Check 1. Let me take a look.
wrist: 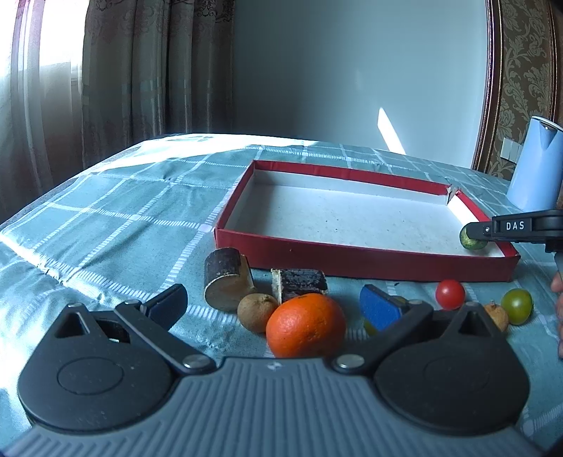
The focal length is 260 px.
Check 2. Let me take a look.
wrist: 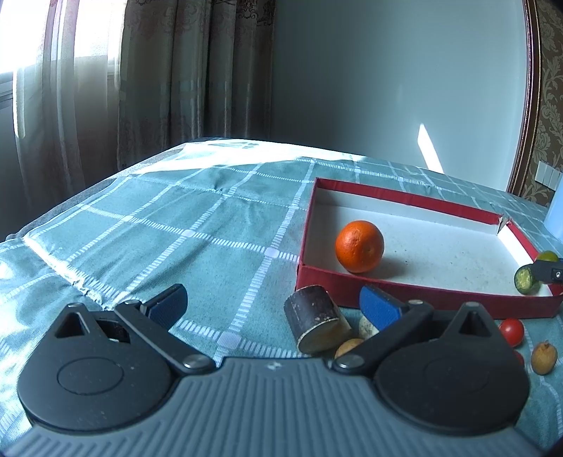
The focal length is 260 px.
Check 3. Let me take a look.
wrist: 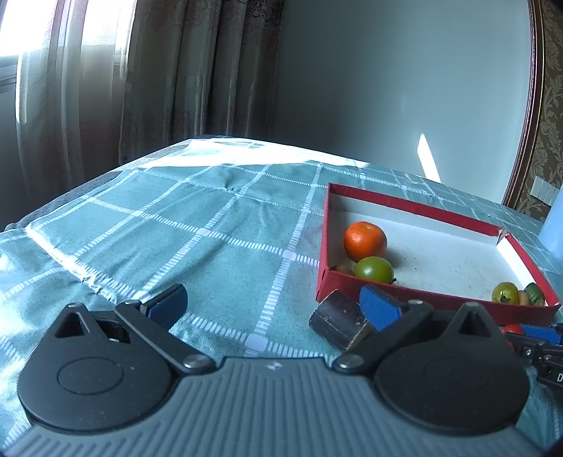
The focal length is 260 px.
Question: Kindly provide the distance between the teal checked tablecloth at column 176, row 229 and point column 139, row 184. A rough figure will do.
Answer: around 141 mm

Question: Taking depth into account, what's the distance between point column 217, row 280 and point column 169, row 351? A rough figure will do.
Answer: around 143 mm

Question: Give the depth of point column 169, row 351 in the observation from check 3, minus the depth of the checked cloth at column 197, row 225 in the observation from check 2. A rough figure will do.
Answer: -215 mm

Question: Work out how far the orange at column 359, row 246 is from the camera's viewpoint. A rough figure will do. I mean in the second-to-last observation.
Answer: around 205 mm

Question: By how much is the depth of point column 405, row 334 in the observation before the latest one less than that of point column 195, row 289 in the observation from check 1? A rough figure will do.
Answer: 117 mm

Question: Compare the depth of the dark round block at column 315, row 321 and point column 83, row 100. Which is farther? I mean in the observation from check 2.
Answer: point column 83, row 100

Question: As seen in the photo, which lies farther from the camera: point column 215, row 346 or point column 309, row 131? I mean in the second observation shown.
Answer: point column 309, row 131

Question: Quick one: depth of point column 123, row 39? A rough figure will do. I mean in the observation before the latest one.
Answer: around 516 mm

